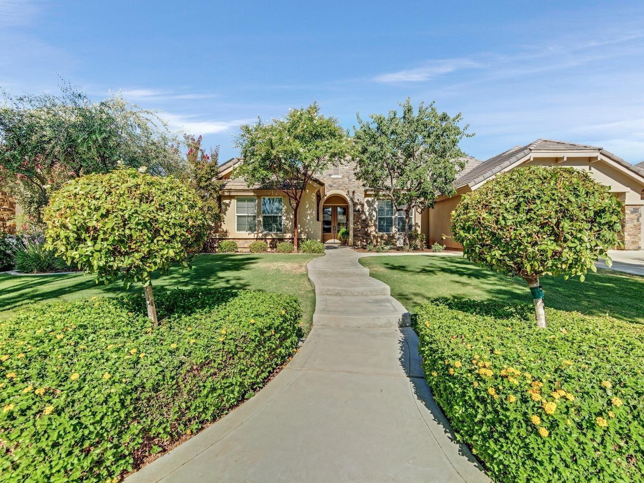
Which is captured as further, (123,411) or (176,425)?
(176,425)

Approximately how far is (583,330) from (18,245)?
15.6 meters

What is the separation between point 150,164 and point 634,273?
17329 millimetres

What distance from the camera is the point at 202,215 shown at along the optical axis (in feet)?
13.0

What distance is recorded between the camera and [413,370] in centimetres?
383

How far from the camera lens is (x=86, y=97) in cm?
1006

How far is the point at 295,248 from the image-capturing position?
14868 millimetres

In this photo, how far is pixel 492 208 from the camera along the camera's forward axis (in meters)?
3.42

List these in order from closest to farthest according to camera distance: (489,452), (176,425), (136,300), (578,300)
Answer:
(489,452), (176,425), (136,300), (578,300)

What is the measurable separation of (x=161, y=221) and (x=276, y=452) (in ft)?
8.63

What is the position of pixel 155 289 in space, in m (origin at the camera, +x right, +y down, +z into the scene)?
(-4.19, 1.21, 7.47)

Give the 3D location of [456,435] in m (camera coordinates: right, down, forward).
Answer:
(1.18, 1.70, 2.51)

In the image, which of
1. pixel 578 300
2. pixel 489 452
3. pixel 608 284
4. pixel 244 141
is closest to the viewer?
pixel 489 452

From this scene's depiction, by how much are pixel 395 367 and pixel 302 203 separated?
12885 millimetres

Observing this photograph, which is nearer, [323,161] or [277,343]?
[277,343]

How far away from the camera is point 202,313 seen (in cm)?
409

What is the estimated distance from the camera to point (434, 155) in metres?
14.5

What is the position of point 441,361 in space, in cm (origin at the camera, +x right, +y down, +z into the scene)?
(114, 114, 273)

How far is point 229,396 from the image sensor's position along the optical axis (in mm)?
2943

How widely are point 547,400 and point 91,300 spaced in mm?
6084

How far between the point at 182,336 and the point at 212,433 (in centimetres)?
99

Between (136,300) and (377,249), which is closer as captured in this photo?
(136,300)

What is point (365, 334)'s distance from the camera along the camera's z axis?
5.07 meters
